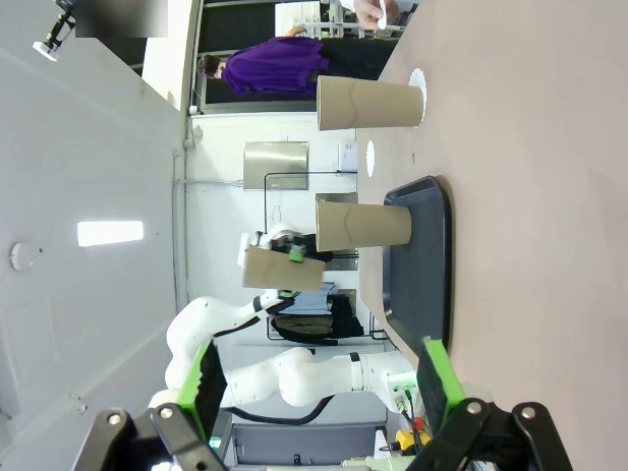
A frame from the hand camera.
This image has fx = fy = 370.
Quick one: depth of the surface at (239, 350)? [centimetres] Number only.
421
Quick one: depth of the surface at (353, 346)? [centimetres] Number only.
419
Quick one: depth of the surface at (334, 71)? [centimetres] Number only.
226
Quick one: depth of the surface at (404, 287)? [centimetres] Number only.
64
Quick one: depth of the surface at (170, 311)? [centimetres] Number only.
390
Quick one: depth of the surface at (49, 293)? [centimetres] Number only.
186
